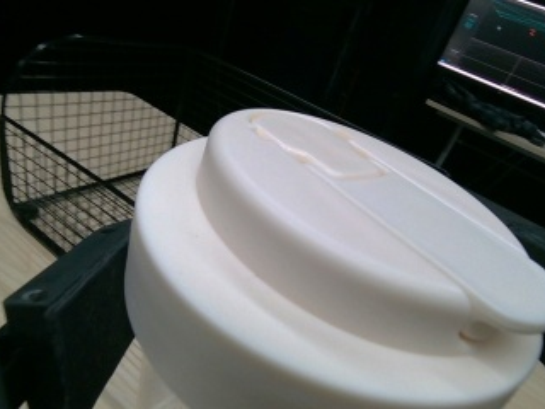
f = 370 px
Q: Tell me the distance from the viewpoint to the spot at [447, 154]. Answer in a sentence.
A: The camera is 1.81 metres from the spot at [447, 154].
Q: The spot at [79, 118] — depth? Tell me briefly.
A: Somewhere near 0.56 metres.
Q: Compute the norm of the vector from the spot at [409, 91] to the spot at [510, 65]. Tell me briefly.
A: Best guess: 0.48 metres.
